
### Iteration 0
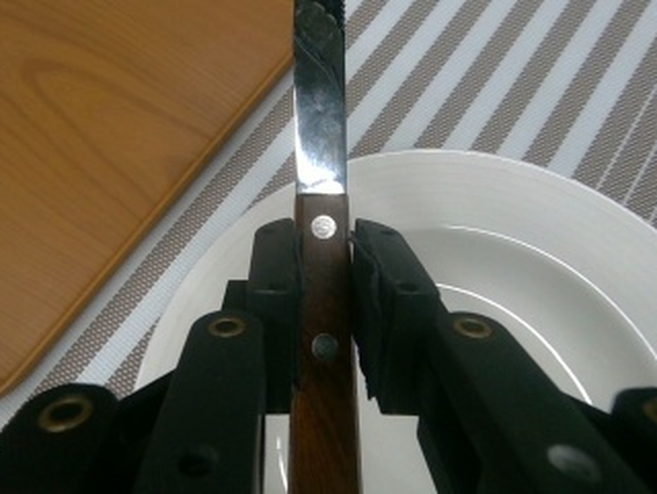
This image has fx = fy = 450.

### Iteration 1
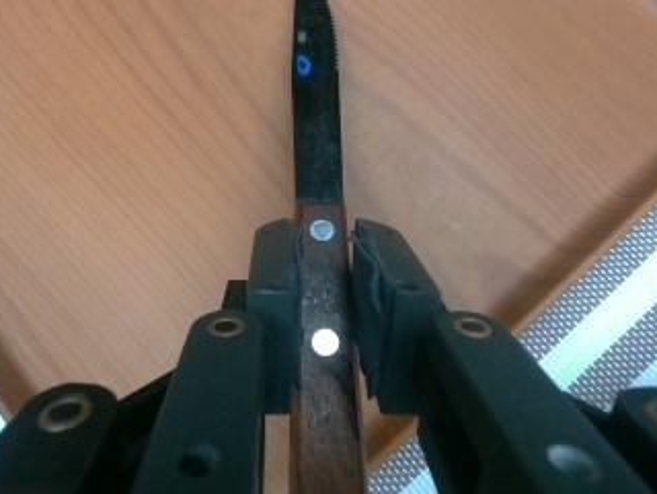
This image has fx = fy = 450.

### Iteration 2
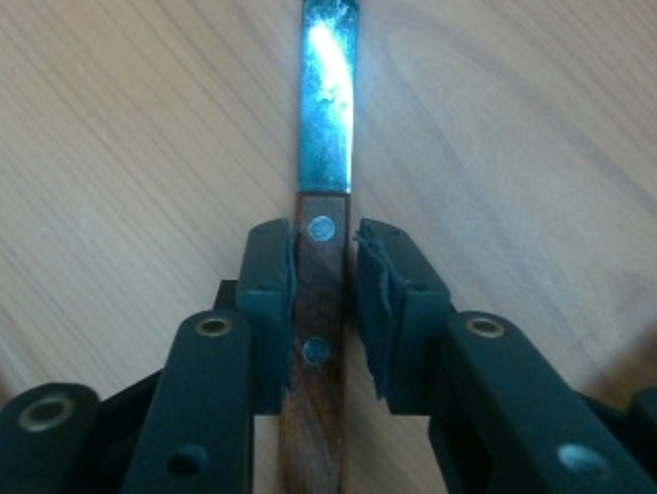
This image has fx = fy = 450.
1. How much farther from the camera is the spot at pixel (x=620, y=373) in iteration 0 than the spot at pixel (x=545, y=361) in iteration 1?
2.4 cm
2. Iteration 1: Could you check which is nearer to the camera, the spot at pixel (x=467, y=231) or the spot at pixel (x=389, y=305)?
the spot at pixel (x=389, y=305)
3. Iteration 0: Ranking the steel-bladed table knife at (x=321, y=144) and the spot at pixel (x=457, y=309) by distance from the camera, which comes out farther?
the spot at pixel (x=457, y=309)
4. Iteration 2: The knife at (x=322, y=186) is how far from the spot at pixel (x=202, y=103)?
4.5 cm
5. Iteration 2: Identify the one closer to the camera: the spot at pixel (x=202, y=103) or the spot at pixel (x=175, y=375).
the spot at pixel (x=175, y=375)
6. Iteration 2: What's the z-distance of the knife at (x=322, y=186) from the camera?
9.8 cm
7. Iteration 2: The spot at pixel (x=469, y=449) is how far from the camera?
6.7 cm
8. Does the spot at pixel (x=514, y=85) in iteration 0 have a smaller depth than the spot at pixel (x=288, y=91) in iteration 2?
no
